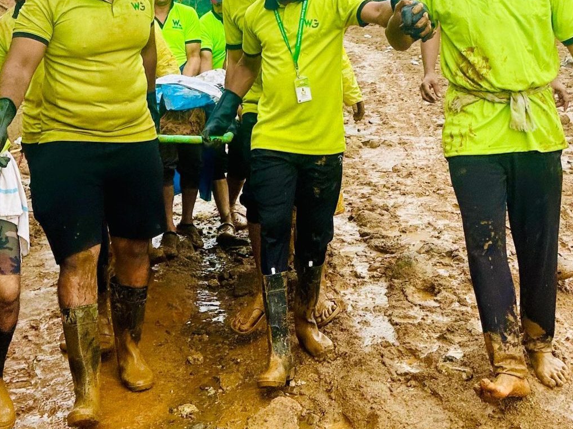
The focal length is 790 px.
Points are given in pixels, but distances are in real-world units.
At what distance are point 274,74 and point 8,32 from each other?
1.31m

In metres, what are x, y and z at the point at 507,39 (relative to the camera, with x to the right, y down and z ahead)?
(0.94, -0.75, 3.46)

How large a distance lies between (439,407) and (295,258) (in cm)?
111

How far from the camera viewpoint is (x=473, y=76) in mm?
3522

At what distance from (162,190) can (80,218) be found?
0.50 metres

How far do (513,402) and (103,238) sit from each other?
210cm

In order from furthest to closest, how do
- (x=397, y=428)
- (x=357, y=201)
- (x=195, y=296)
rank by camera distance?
1. (x=357, y=201)
2. (x=195, y=296)
3. (x=397, y=428)

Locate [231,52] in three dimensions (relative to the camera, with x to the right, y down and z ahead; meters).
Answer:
(-0.31, -0.91, 4.40)

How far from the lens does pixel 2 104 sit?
3.24m

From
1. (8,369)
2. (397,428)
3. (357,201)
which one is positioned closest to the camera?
(397,428)

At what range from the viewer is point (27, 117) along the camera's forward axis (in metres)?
3.62

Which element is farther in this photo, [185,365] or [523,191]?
[185,365]

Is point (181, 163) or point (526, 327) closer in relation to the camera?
point (526, 327)

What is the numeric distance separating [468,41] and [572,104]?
6947mm

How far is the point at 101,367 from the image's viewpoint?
411 cm

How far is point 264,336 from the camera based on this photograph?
15.1ft

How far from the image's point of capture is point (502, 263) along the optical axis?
356 cm

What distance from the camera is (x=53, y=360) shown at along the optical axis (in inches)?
172

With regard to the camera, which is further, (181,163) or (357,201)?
(357,201)

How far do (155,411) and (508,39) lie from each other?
2323 mm

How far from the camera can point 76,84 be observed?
3452 millimetres

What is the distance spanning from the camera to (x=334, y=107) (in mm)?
3906

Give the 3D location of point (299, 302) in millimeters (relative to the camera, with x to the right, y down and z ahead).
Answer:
(64, 461, 4228)
